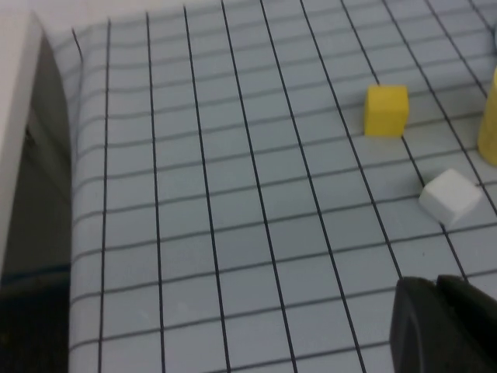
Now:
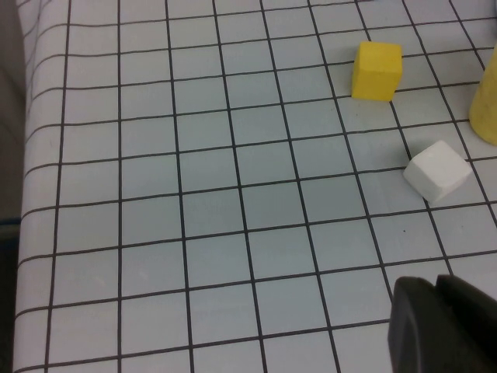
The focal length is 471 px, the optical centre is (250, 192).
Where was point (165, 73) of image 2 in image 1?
[193, 125]
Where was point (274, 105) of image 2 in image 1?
[293, 147]
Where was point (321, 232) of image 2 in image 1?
[345, 259]
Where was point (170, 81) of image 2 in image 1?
[198, 133]
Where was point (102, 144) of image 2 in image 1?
[140, 192]
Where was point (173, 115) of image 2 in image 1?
[202, 163]
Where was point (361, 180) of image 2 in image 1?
[379, 209]
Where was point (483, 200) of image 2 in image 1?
[496, 220]
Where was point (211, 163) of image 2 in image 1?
[239, 202]
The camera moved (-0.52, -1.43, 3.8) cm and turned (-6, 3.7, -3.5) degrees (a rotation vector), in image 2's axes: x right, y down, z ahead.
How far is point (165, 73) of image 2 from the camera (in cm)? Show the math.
In image 1: (193, 125)
Lens distortion: small
With the camera's turn undone = (193, 125) rotated by (6, -3.7, 3.5) degrees = (166, 68)
Shift in y = 68 − 73 = -5 px, too small to triangulate
Depth by eye ≈ 49.5 cm
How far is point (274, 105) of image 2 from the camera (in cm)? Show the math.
In image 1: (293, 147)
Lens distortion: small
With the camera's turn undone = (293, 147) rotated by (6, -3.7, 3.5) degrees = (267, 99)
Shift in x = 267 − 274 = -7 px, too small to triangulate
Depth by eye ≈ 47.5 cm
